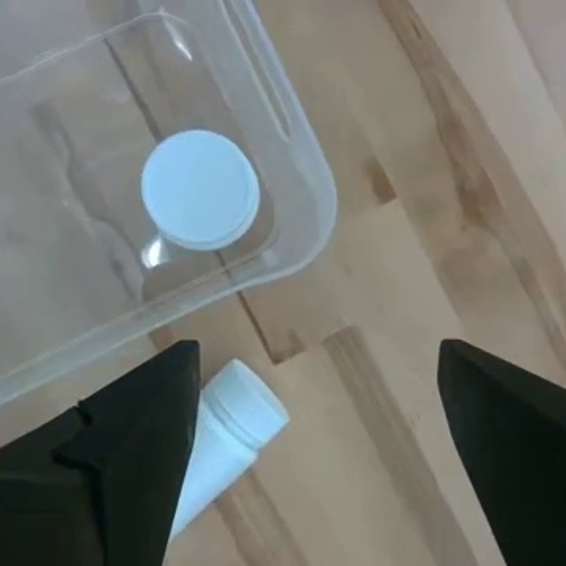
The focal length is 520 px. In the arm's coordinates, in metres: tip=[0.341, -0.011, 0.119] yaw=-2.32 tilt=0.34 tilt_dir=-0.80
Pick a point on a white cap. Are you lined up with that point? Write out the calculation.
White cap: at (200, 178)
Where the gripper would land: (301, 314)
Offset right in the image ≈ -0.036 m
Offset up in the image ≈ 0.049 m
Image right, in the arm's axes = (cos(yaw), sin(yaw)) = (cos(-2.32), sin(-2.32)) = (-0.681, -0.732)
Image up, in the arm's axes = (-sin(yaw), cos(yaw)) = (0.732, -0.681)
Move = offset right × image right + offset up × image up = -0.036 × (-0.681, -0.732) + 0.049 × (0.732, -0.681) = (0.060, -0.007) m
Goal = tip + move = (0.341, -0.011) + (0.060, -0.007) = (0.401, -0.018) m
Length of the move = √(0.060² + (-0.007)²) = 0.060 m
Lined up (within 0.02 m)? 0.060 ≥ 0.02, so no
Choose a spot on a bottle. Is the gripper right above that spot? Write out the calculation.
Bottle: at (242, 418)
Where the gripper would land: (301, 314)
Offset right in the image ≈ -0.025 m
Offset up in the image ≈ -0.038 m
Image right, in the arm's axes = (cos(yaw), sin(yaw)) = (cos(-2.32), sin(-2.32)) = (-0.681, -0.732)
Image up, in the arm's axes = (-sin(yaw), cos(yaw)) = (0.732, -0.681)
Move = offset right × image right + offset up × image up = -0.025 × (-0.681, -0.732) + (-0.038) × (0.732, -0.681) = (-0.011, 0.044) m
Goal = tip + move = (0.341, -0.011) + (-0.011, 0.044) = (0.330, 0.033) m
Length of the move = √((-0.011)² + 0.044²) = 0.045 m
Lined up (within 0.02 m)? 0.045 ≥ 0.02, so no
